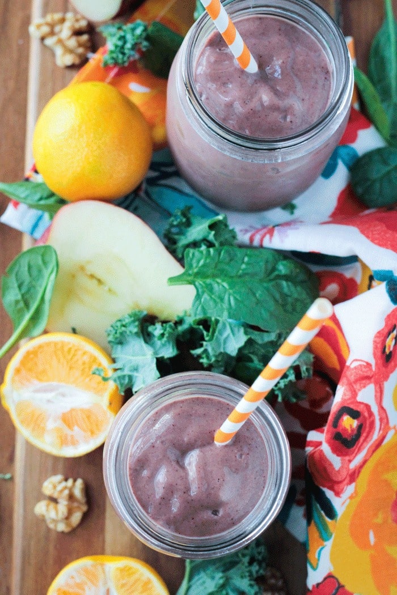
### Edge to edge, how wide is the whole orange located at 92,143? Round it. Say it as you would aloud.
six centimetres

### Planning a pinch grasp on the mason jar located at 133,442: how wide is it? Round it. Say it as you would aloud.
nine centimetres

### What's the range from the camera to the second paper straw located at 276,368? Round it. Say it as you would aloud.
forty-one centimetres

### Tell me the distance between the camera and the whole orange located at 92,143. Round it. Say it as you would aloud.
fifty-one centimetres

